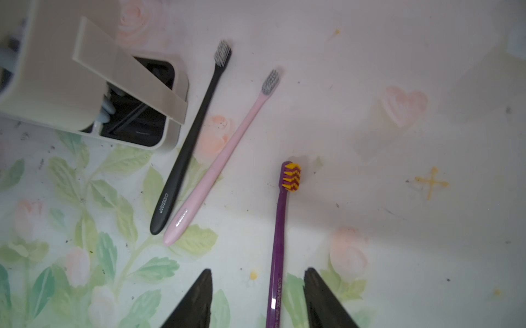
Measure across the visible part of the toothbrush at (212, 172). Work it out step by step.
Real size ~ 18.6 cm
Opposite edges: (165, 244), (278, 75)
Size in pixels = sqrt((278 - 165)**2 + (244 - 75)**2) = 203 px
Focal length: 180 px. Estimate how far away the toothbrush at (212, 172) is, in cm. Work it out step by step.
Depth = focal length * real size / size in pixels = 180 * 18.6 / 203 = 16.5 cm
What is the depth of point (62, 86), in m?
0.09
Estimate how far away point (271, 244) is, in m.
0.17
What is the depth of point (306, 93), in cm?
17.5
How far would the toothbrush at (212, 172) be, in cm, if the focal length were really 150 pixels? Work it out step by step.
Depth = focal length * real size / size in pixels = 150 * 18.6 / 203 = 13.7 cm
